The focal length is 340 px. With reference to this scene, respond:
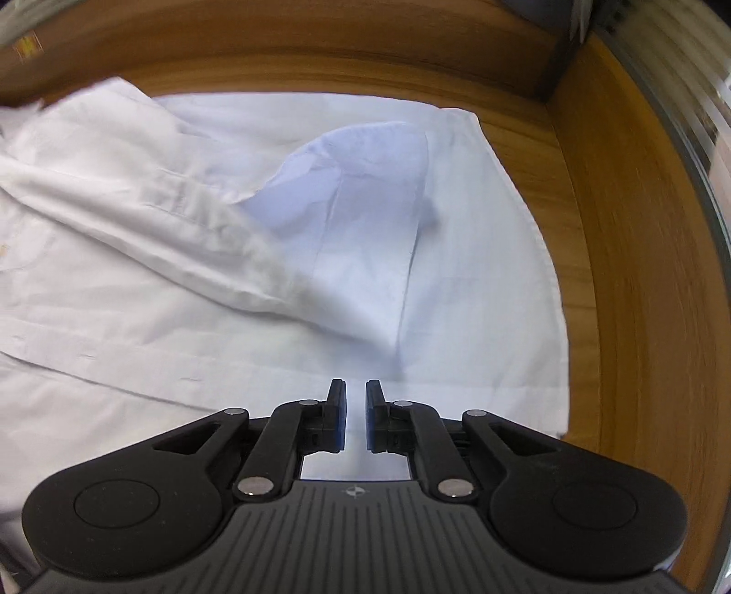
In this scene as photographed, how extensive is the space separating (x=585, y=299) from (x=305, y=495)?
272 mm

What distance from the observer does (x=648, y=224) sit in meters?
0.190

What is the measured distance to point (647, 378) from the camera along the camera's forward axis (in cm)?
18.3

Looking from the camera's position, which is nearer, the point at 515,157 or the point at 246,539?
the point at 246,539

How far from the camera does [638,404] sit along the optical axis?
0.187 m

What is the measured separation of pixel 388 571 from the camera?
0.124 feet

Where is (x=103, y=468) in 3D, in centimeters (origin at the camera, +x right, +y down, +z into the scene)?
(-5.5, 3.3, 5.0)

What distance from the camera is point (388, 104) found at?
268 mm

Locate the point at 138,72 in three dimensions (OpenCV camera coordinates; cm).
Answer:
(-27.5, -28.8, 26.4)

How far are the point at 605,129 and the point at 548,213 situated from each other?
111mm

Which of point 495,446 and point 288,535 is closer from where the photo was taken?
point 288,535

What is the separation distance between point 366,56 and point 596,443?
419 mm

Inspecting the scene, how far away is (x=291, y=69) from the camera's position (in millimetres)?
277

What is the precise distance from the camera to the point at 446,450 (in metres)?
0.069

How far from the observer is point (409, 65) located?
0.289 meters

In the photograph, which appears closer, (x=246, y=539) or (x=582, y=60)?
(x=246, y=539)

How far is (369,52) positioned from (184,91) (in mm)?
195

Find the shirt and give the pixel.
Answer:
[136, 251]

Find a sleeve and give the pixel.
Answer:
(365,205)
